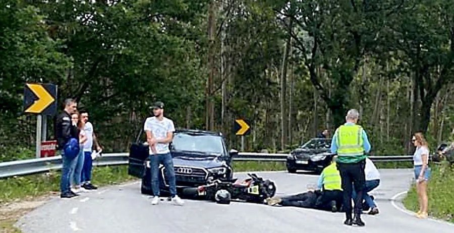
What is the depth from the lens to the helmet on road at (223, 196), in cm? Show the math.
Edge pixels: (214, 196), (231, 196)
Actual size parallel to the image plane ≈ 32.8 cm
Apparent size = 231 − 214 = 17 px
Focal length ≈ 820 px
Depth = focal length × actual size ÷ apparent size = 820 × 32.8 ÷ 17 = 1582.1 cm
